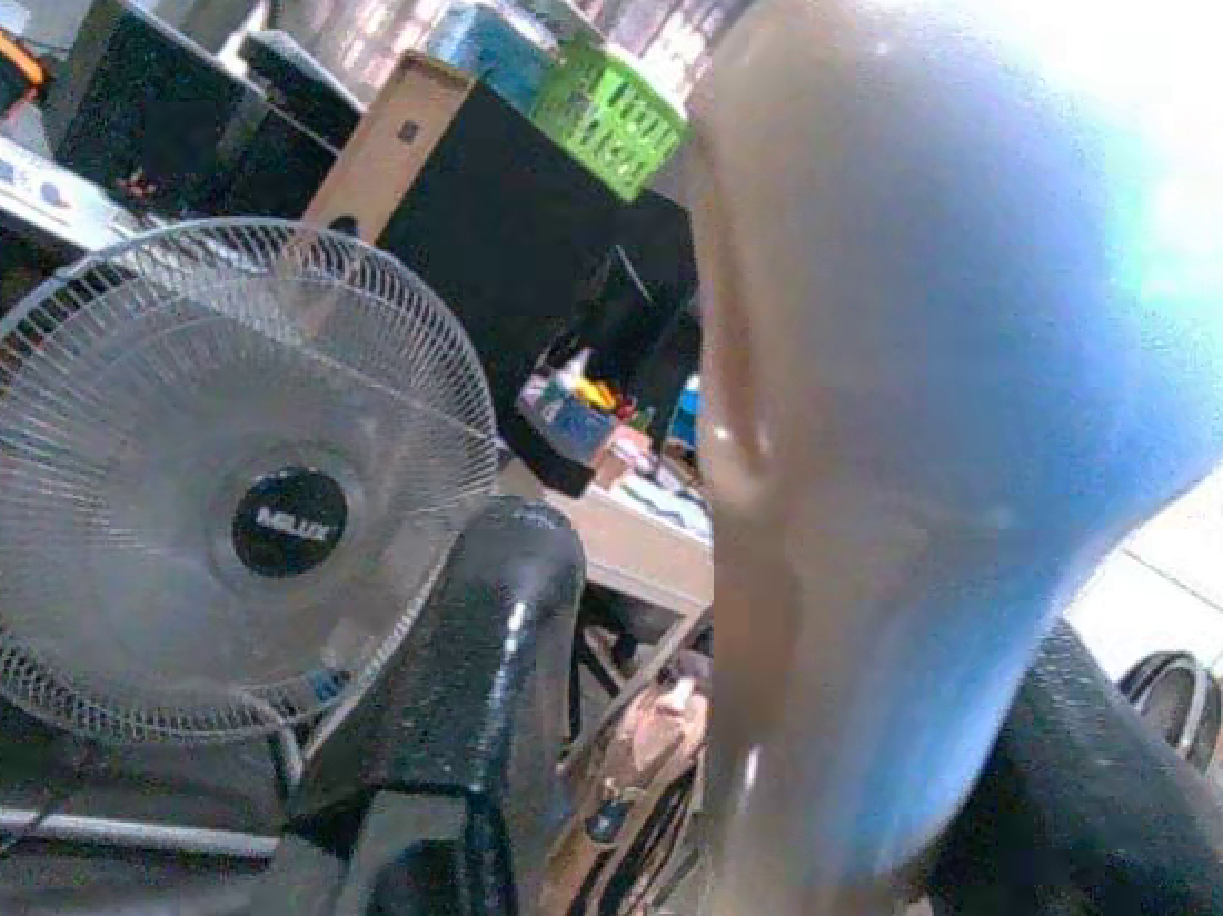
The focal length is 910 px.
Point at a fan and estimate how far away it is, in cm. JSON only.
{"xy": [214, 454], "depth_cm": 73.1}
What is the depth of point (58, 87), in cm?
103.6
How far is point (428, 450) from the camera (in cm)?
87.4
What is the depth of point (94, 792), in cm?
78.6
